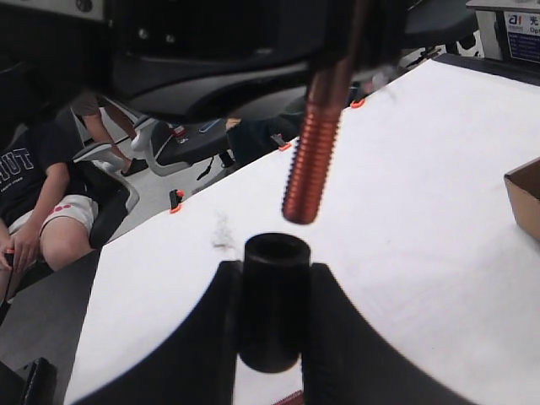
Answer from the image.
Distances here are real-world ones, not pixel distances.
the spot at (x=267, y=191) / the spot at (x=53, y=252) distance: 979 mm
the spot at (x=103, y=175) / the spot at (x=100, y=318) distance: 1386 mm
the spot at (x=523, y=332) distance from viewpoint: 263 mm
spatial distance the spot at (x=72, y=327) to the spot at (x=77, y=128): 1301 mm
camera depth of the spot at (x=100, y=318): 503 mm
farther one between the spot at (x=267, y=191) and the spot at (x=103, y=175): the spot at (x=103, y=175)
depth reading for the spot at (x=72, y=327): 514 mm
